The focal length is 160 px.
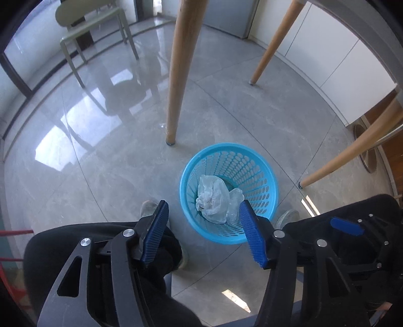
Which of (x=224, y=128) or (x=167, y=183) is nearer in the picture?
(x=167, y=183)

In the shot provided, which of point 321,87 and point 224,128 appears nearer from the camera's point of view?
point 224,128

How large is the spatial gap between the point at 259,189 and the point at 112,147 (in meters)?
0.67

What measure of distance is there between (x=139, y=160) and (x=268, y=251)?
66.7 centimetres

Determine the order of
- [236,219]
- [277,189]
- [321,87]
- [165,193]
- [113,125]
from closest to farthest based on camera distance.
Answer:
[277,189], [236,219], [165,193], [113,125], [321,87]

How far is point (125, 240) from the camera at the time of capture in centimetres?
6.7

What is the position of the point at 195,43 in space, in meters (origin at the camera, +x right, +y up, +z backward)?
(-0.016, 0.240, -0.232)

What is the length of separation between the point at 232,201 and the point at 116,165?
1.743 feet

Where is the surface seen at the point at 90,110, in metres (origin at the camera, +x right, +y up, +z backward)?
(-0.692, 0.343, -0.713)

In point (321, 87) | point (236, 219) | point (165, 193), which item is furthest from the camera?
point (321, 87)

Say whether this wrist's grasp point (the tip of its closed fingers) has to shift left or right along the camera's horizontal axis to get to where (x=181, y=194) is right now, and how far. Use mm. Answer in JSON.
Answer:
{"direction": "left", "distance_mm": 53}

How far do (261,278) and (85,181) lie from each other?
37.39 inches

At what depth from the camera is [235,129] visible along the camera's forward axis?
727mm

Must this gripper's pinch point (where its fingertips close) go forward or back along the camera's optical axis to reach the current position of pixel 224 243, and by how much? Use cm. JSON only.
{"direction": "forward", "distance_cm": 21.1}

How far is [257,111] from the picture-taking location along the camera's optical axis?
771 mm

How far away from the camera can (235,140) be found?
709 mm

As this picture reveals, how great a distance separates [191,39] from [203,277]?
76.5cm

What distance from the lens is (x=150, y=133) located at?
0.69m

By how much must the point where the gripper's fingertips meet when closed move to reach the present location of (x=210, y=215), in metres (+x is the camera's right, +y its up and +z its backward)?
(0.026, -0.142, -0.406)

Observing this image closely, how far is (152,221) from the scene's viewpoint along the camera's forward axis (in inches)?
3.53

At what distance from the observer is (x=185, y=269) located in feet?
1.74

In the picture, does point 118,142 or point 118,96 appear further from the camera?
point 118,96

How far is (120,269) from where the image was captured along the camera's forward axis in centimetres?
4.8

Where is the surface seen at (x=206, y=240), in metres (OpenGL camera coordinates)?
(0.010, -0.301, -0.573)

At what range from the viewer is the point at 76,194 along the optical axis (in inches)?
22.47

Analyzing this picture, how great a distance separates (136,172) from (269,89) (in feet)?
2.98

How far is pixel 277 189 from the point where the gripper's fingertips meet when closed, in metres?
0.33
